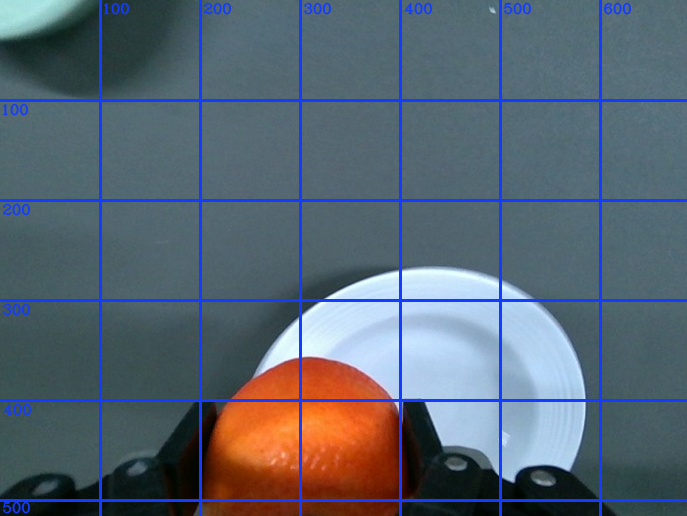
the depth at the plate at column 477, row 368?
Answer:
about 0.305m
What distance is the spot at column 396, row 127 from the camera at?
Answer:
about 0.280m
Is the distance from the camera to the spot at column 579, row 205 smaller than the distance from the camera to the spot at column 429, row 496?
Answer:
no
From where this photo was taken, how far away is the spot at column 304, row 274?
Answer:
about 0.299m
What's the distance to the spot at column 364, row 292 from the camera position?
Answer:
about 0.276m
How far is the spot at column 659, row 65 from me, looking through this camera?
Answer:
about 0.282m
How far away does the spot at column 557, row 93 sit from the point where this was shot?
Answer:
about 0.282m
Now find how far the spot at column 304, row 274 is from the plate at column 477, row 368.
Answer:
about 0.131m
